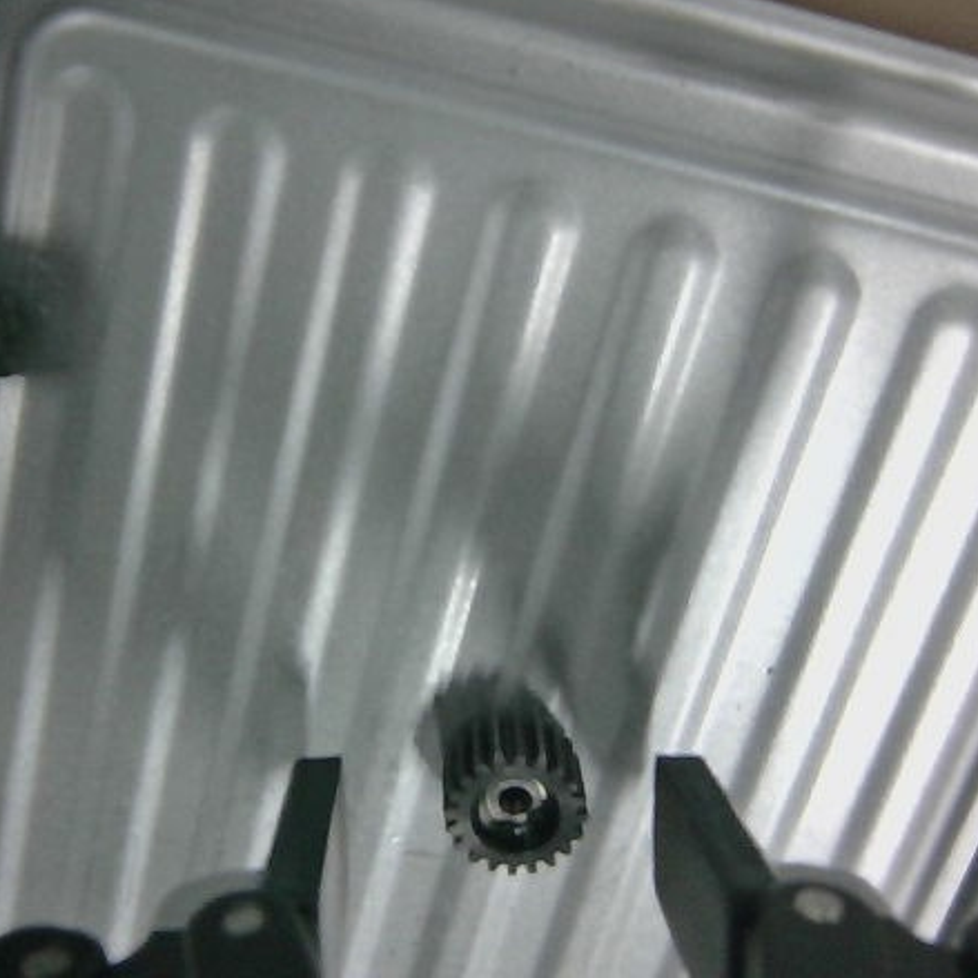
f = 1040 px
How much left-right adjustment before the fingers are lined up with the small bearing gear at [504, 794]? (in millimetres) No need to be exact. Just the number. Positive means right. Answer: +1
